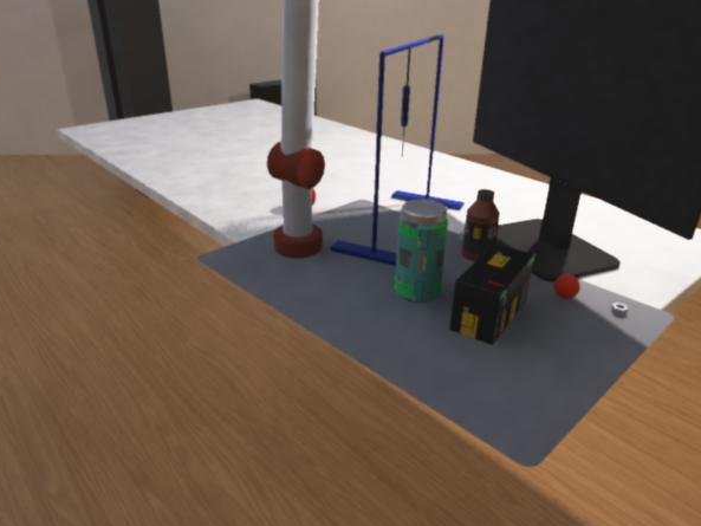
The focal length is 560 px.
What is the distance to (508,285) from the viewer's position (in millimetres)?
762

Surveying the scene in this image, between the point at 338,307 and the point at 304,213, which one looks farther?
the point at 304,213

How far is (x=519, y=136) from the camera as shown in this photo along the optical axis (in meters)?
1.06

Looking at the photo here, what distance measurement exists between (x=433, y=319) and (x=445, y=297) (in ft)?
0.23

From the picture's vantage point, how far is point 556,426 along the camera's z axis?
2.110 feet

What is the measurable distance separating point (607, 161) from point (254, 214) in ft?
2.20

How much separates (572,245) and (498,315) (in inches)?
14.67

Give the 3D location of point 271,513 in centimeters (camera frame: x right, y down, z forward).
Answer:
(-21.5, 68.0, 151.7)

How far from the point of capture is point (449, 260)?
100.3 centimetres

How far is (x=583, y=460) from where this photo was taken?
1710mm

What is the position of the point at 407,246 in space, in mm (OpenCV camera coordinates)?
(84, -25, 833)

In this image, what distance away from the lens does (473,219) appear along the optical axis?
970mm

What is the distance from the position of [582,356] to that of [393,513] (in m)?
0.97

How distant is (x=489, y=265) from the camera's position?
31.95 inches

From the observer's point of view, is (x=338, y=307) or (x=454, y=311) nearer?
(x=454, y=311)

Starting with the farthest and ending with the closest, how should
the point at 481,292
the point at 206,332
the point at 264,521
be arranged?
1. the point at 206,332
2. the point at 264,521
3. the point at 481,292

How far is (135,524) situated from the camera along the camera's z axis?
4.849 ft
